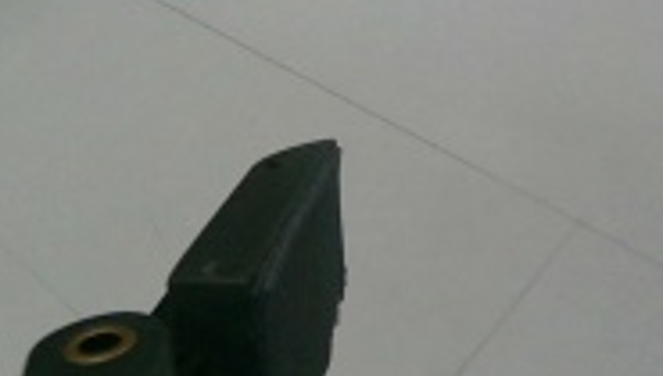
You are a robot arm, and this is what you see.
the spot at pixel 84,34 or the spot at pixel 628,152 nearer to camera
Format: JSON Answer: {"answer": "spot at pixel 628,152"}
What's the range from the camera to the spot at pixel 453,227? Give it in cm. Format: JSON Answer: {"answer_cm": 20}
the depth at the spot at pixel 496,202? Give it in cm. Format: JSON Answer: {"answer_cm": 20}
